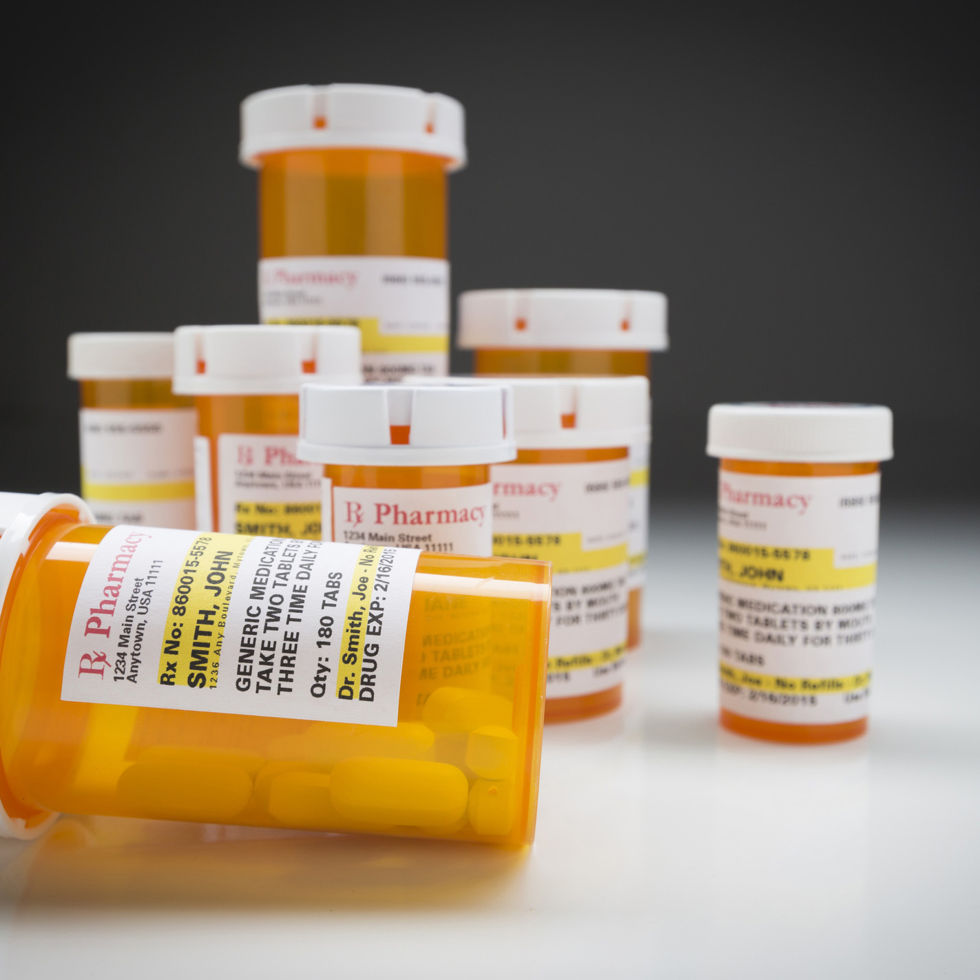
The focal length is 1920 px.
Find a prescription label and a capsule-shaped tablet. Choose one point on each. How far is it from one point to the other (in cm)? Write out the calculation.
Prescription label: at (240, 624), depth ≈ 27.7 cm
Capsule-shaped tablet: at (360, 742), depth ≈ 27.7 cm
Gap in the image plane ≈ 2.4 cm
Depth gap = 27.7 - 27.7 = 0.0 cm
Total distance = √(gap in the image plane² + depth gap²) = √(2.4² + 0.0²) = 2.4 cm
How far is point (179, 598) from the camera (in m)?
0.279
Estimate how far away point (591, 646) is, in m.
0.365
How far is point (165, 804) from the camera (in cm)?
28.3
